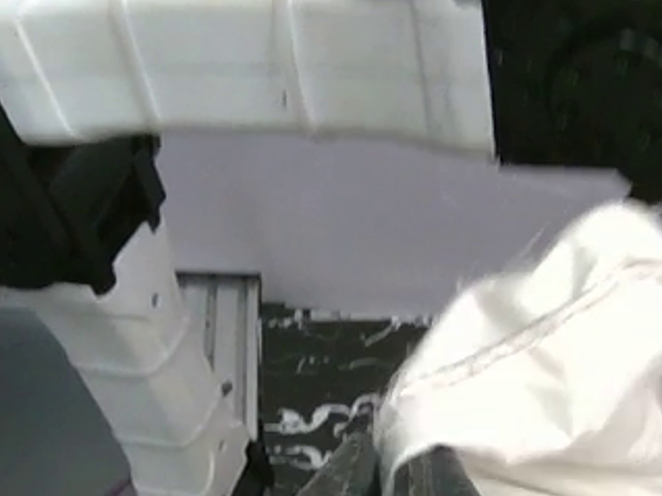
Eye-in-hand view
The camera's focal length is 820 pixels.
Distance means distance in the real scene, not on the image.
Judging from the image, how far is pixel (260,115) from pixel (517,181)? 50.5 centimeters
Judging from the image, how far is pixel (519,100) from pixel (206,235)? 58.0 centimeters
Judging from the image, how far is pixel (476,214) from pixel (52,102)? 53.6 centimeters
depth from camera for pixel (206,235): 80.3 centimeters
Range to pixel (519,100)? 25.1 centimeters
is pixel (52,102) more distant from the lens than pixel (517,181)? no
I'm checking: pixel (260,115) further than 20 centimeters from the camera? yes
